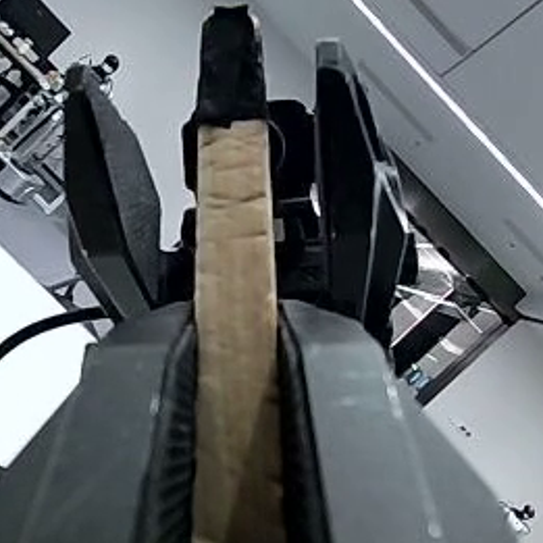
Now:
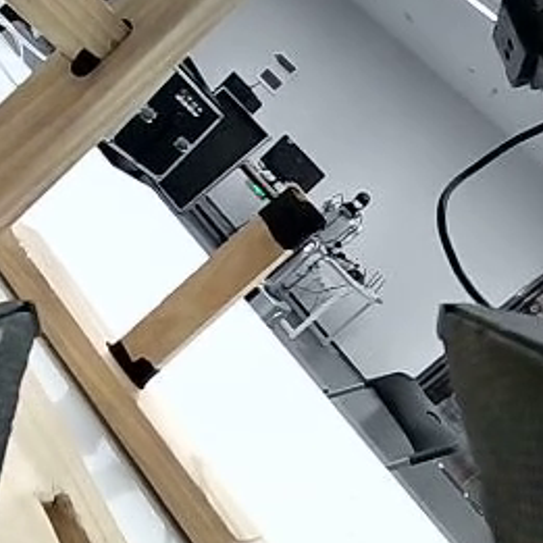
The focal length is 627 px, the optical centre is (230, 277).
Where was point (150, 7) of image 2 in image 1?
out of view
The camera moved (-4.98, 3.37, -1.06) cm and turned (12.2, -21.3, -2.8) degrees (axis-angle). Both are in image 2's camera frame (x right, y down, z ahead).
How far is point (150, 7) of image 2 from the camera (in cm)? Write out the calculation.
In image 1: out of view, so can't triangulate
Depth ≈ 24.7 cm
